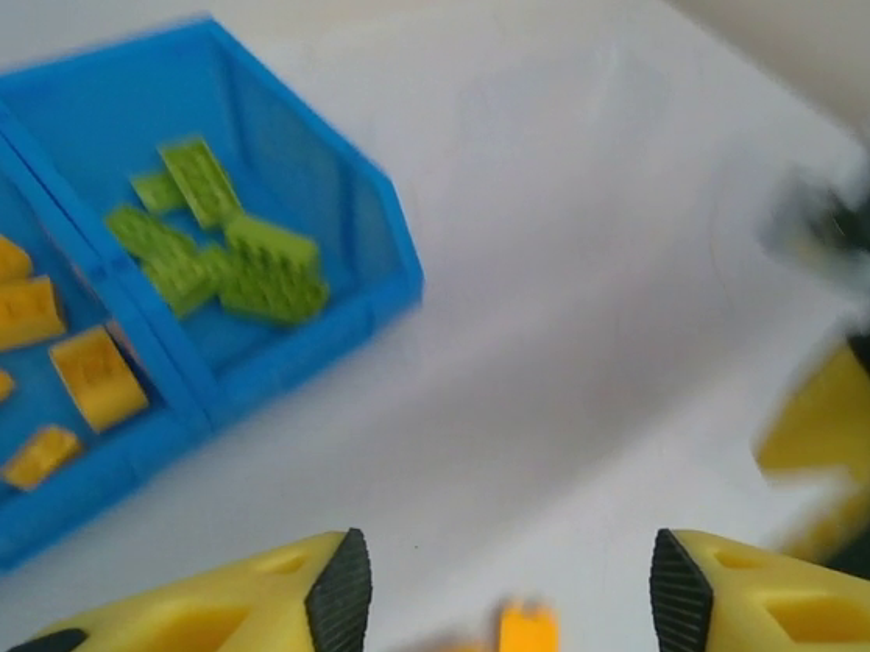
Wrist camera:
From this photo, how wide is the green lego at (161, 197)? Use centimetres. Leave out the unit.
2.6
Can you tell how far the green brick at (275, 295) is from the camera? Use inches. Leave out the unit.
16.2
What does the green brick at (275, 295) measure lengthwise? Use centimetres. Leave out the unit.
7.0
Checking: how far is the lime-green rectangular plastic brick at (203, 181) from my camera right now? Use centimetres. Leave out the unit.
45.0
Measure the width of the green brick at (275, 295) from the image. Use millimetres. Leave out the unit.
36
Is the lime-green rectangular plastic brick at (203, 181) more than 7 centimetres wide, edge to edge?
No
